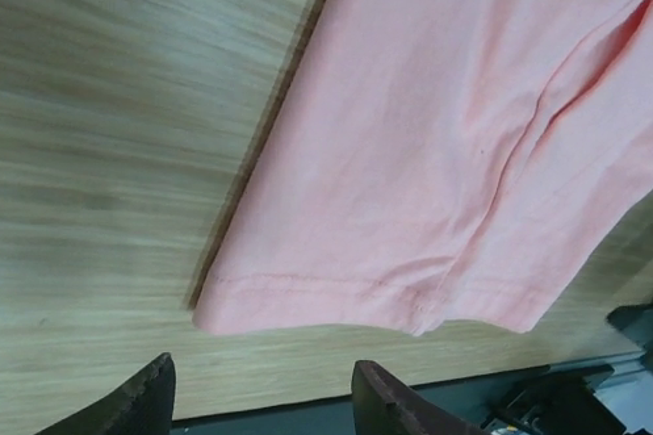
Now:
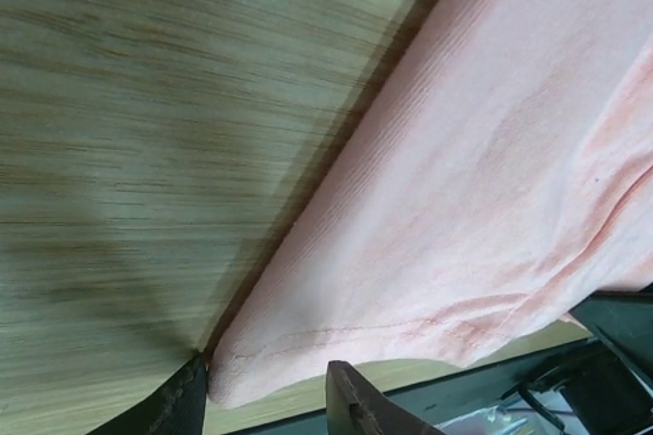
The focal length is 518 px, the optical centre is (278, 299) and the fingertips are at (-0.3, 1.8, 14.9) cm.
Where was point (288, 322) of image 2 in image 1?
[259, 260]
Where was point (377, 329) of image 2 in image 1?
[335, 283]
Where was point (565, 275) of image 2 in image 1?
[479, 236]
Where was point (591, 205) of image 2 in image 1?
[484, 174]
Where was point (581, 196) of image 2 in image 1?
[474, 166]
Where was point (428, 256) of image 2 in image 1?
[363, 208]
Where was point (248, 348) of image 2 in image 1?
[230, 275]
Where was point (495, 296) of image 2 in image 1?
[428, 258]
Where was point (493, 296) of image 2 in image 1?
[426, 258]
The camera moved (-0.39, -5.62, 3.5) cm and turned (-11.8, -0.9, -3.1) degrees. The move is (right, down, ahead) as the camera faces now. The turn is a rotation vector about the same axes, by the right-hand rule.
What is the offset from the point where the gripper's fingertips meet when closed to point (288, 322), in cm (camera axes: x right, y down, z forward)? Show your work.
In image 1: (259, 260)
Lens distortion: small
Without the rotation = (259, 260) rotated by (11.8, 0.9, 3.1) degrees = (272, 149)
Parallax in y = 149 - 322 = -173 px
Pixels from centre = 149 - 299 = -150 px
Depth = (focal length * move down - pixels from centre * move ahead) / parallax = (518 * (-5.62) - (-150) * 3.5) / (-173) = (-2911.16 - (-525)) / (-173) = -2386.16 / (-173) = 13.8 cm
Right of the camera = (x - centre x) * depth / focal length = (288 - 278) * 13.8 / 518 = 0.3 cm
Down from the camera = (y - centre y) * depth / focal length = (322 - 299) * 13.8 / 518 = 0.6 cm
From the fingertips = (right, down, depth) - fingertips = (0.3, 0.6, 13.8) - (-0.3, 1.8, 14.9) = (0.6, -1.2, -1.1) cm
Is that point where the fingertips would close? maybe
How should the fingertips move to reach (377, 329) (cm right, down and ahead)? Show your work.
In image 1: (335, 283)
Lens distortion: small
Without the rotation = (335, 283) rotated by (11.8, 0.9, 3.1) degrees = (349, 177)
Parallax in y = 177 - 329 = -152 px
Pixels from centre = 177 - 299 = -122 px
Depth = (focal length * move down - pixels from centre * move ahead) / parallax = (518 * (-5.62) - (-122) * 3.5) / (-152) = (-2911.16 - (-427)) / (-152) = -2484.16 / (-152) = 16.3 cm
Right of the camera = (x - centre x) * depth / focal length = (377 - 278) * 16.3 / 518 = 3.1 cm
Down from the camera = (y - centre y) * depth / focal length = (329 - 299) * 16.3 / 518 = 0.9 cm
From the fingertips = (right, down, depth) - fingertips = (3.1, 0.9, 16.3) - (-0.3, 1.8, 14.9) = (3.4, -0.9, 1.4) cm
Is that point where the fingertips would close? no
